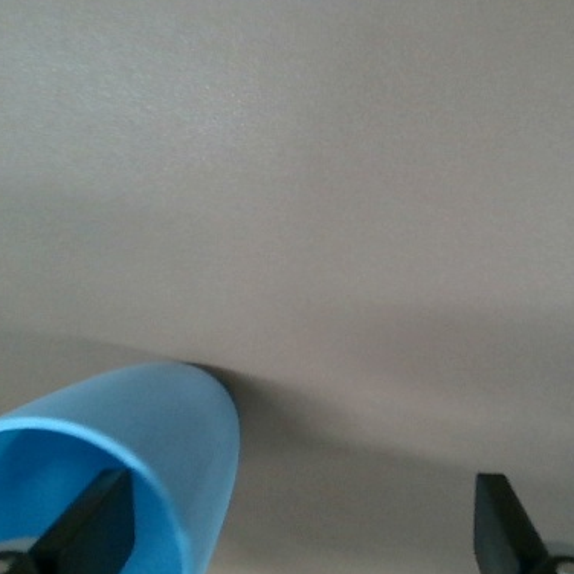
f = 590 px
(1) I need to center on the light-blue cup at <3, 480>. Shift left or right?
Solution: left
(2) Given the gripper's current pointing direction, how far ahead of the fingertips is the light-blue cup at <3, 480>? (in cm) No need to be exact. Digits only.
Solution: 2
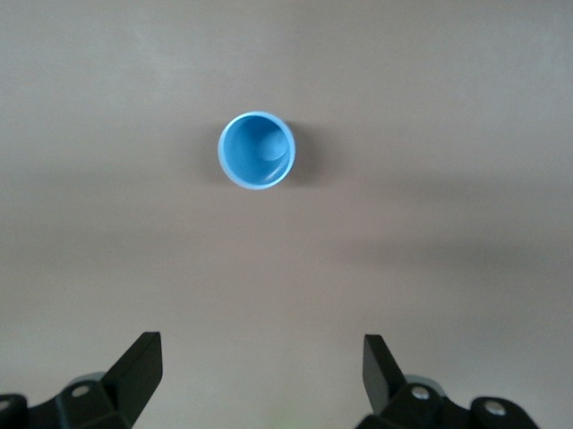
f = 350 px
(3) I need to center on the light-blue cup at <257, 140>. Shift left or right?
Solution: left
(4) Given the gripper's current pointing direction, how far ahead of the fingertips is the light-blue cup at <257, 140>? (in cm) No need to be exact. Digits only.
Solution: 31
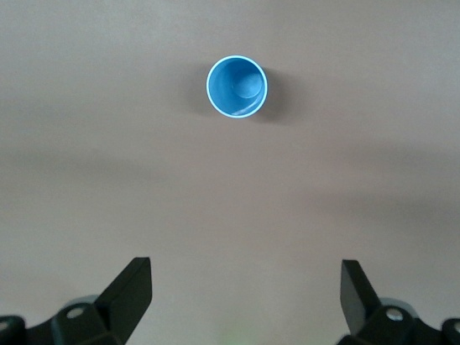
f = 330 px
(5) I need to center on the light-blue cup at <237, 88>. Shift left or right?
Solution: left
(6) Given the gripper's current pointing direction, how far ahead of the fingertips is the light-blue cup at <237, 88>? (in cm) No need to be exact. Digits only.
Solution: 37
